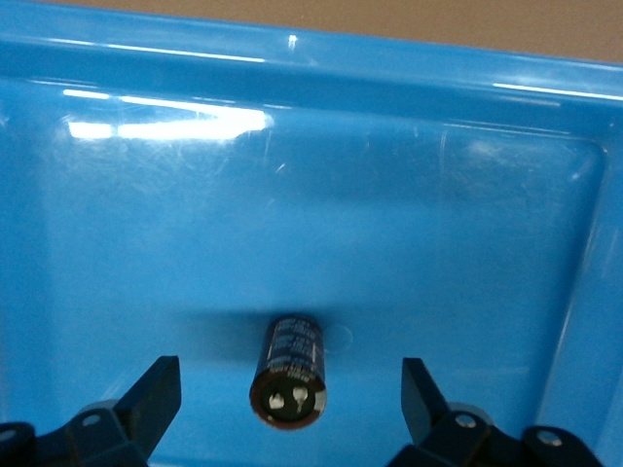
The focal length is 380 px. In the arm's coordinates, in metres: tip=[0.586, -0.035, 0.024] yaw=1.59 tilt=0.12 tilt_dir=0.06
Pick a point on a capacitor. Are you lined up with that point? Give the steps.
Capacitor: pixel (288, 389)
Spot straight below the gripper: (290, 380)
Offset right in the image ≈ 0.000 m
Offset up in the image ≈ 0.008 m (measured parallel to the ground, though from here the point appears below the landing spot)
Image right, in the arm's axes = (cos(yaw), sin(yaw)) = (cos(1.59), sin(1.59)) = (-0.019, 1.000)
Image up, in the arm's axes = (-sin(yaw), cos(yaw)) = (-1.000, -0.019)
Move = offset right * image right + offset up * image up = 0.000 * (-0.019, 1.000) + 0.008 * (-1.000, -0.019) = (-0.008, 0.000) m
Target = tip + move = (0.586, -0.035) + (-0.008, 0.000) = (0.578, -0.035) m
Length of the move = sqrt((-0.008)^2 + 0.000^2) = 0.008 m
Lined up (within 0.02 m)? 0.008 < 0.02, so yes
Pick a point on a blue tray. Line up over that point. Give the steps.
Blue tray: pixel (208, 179)
Spot straight below the gripper: (290, 380)
Offset right in the image ≈ -0.035 m
Offset up in the image ≈ 0.087 m
Image right, in the arm's axes = (cos(yaw), sin(yaw)) = (cos(1.59), sin(1.59)) = (-0.019, 1.000)
Image up, in the arm's axes = (-sin(yaw), cos(yaw)) = (-1.000, -0.019)
Move = offset right * image right + offset up * image up = -0.035 * (-0.019, 1.000) + 0.087 * (-1.000, -0.019) = (-0.086, -0.037) m
Target = tip + move = (0.586, -0.035) + (-0.086, -0.037) = (0.500, -0.072) m
Length of the move = sqrt((-0.086)^2 + (-0.037)^2) = 0.094 m
Lined up before the move (within 0.02 m)? 0.094 >= 0.02, so no
